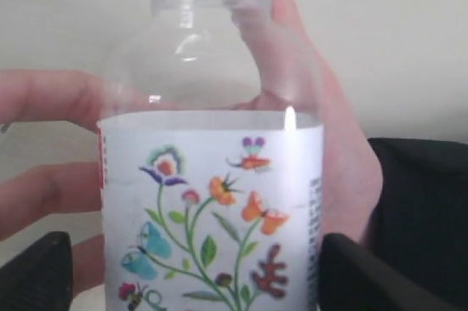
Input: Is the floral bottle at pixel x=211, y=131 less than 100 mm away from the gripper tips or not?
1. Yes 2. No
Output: 1. Yes
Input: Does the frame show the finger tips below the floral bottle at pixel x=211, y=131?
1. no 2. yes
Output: 2. yes
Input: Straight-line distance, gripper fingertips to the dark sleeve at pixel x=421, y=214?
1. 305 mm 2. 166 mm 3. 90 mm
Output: 3. 90 mm
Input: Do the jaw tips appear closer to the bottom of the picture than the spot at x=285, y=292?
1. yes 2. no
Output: 2. no
